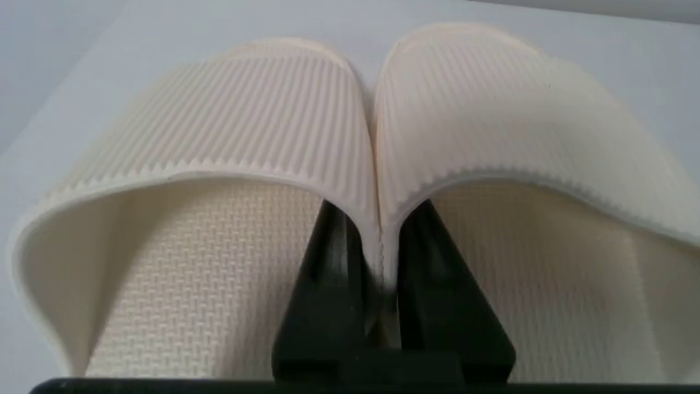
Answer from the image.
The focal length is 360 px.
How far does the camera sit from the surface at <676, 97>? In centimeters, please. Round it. about 19 centimeters
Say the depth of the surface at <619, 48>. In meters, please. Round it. about 0.21 meters
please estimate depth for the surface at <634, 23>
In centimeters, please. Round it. about 22 centimeters
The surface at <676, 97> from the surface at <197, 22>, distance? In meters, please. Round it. about 0.27 meters
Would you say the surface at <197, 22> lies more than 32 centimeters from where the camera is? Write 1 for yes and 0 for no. 0
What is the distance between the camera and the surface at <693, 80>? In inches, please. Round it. about 8 inches
